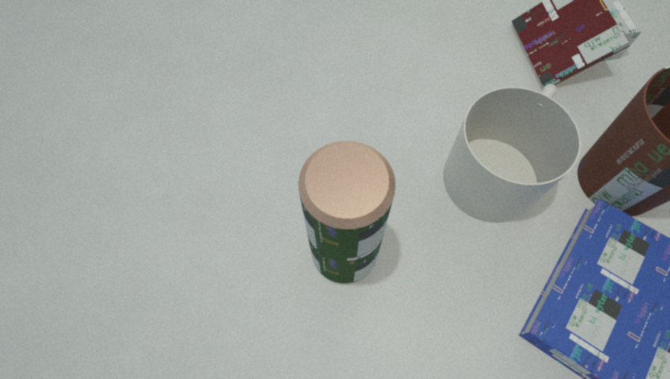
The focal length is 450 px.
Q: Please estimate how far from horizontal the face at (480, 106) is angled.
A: about 90 degrees
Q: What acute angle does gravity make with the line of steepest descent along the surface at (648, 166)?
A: about 3 degrees
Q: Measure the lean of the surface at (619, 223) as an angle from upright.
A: about 90 degrees
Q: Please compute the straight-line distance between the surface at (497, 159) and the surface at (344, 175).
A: about 20.6 cm
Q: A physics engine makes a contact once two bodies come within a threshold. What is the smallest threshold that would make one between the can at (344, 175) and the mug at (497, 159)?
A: about 7.5 cm
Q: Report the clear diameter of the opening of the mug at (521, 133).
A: about 8.0 cm
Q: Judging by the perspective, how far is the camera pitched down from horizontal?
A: about 65 degrees
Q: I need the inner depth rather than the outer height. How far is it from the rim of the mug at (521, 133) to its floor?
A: about 7.2 cm
